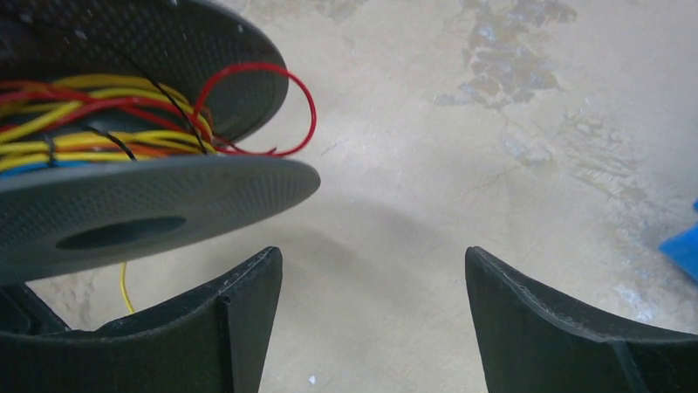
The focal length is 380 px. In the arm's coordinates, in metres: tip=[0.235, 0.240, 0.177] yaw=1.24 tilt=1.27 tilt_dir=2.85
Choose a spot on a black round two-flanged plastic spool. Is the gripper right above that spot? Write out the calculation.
Black round two-flanged plastic spool: at (91, 216)
Spot straight below the gripper: (407, 310)
Gap right in the image ≈ -0.089 m
Gap up in the image ≈ 0.006 m
Image right, in the arm's axes = (cos(yaw), sin(yaw)) = (cos(1.24), sin(1.24)) = (0.325, 0.946)
Image up, in the arm's axes = (-sin(yaw), cos(yaw)) = (-0.946, 0.325)
Move = gap right × image right + gap up × image up = -0.089 × (0.325, 0.946) + 0.006 × (-0.946, 0.325) = (-0.035, -0.082) m
Goal = tip + move = (0.235, 0.240) + (-0.035, -0.082) = (0.200, 0.158) m
Length of the move = √((-0.035)² + (-0.082)²) = 0.089 m
Lined up (within 0.02 m)? 0.089 ≥ 0.02, so no
